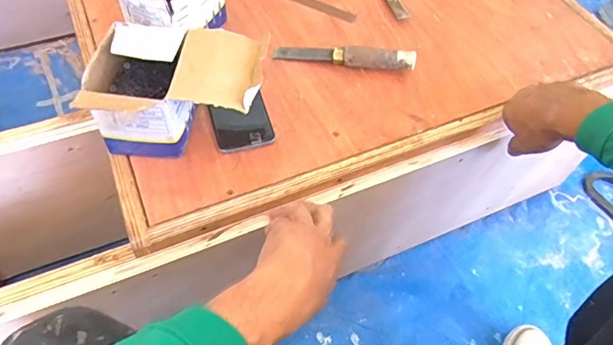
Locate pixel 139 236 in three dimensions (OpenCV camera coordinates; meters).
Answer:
(-0.186, 0.071, 0.518)

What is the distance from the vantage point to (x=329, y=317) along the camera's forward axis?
0.80 m

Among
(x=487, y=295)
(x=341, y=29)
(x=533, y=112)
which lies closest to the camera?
(x=533, y=112)

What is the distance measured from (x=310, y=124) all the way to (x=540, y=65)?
0.37 meters

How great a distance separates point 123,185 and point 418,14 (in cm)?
51.9

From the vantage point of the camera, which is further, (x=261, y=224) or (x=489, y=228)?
(x=489, y=228)

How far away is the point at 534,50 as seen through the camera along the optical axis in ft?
2.33

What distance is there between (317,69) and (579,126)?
343mm

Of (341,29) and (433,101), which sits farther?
(341,29)

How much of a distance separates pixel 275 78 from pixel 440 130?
0.782 ft

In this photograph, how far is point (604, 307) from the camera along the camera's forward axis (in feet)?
1.35

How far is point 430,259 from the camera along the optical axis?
859mm

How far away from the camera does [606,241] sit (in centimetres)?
90.3

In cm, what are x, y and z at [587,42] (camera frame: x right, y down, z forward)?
(43.9, -20.3, 72.5)

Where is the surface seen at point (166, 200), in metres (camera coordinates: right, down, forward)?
(-0.164, 0.033, 0.543)

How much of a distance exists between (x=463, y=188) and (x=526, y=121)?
231 mm

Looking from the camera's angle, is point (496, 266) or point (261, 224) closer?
point (261, 224)

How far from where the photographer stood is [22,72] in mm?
1065

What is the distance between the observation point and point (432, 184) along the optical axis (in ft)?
2.31

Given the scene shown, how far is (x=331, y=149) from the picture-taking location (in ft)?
1.95

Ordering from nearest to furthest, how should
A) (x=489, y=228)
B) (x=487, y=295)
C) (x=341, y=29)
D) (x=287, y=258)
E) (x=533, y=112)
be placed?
(x=287, y=258), (x=533, y=112), (x=341, y=29), (x=487, y=295), (x=489, y=228)

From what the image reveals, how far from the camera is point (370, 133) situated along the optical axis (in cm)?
61.3

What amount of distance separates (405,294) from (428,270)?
0.06 meters
